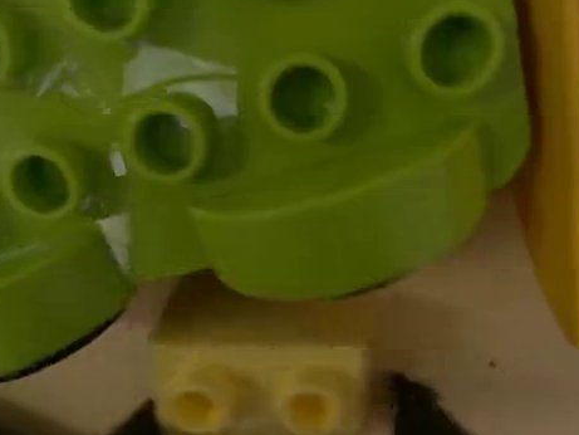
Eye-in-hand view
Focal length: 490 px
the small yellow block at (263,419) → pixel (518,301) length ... 1.9 in
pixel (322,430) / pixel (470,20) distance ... 2.2 in
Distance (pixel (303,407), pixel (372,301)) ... 1.0 in
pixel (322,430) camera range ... 2.8 in
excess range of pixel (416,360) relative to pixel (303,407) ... 0.8 in
